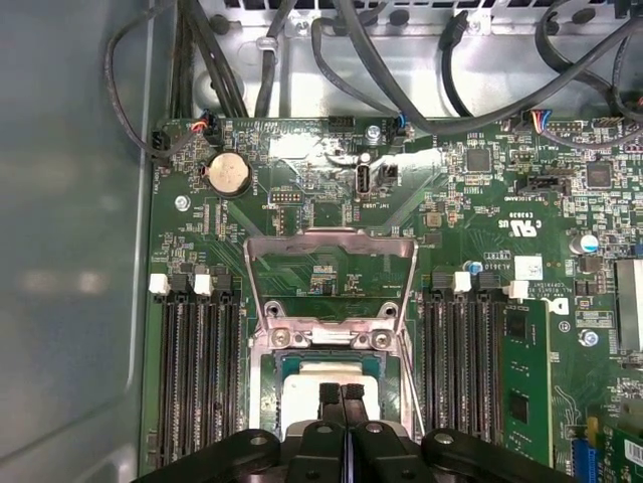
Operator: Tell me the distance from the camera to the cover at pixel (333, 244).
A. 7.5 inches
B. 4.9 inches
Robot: A
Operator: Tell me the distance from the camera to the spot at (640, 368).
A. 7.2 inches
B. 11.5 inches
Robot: A
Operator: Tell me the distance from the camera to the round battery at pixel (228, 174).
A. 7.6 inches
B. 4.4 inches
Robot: A
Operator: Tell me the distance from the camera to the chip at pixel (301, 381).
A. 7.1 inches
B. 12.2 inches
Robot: A
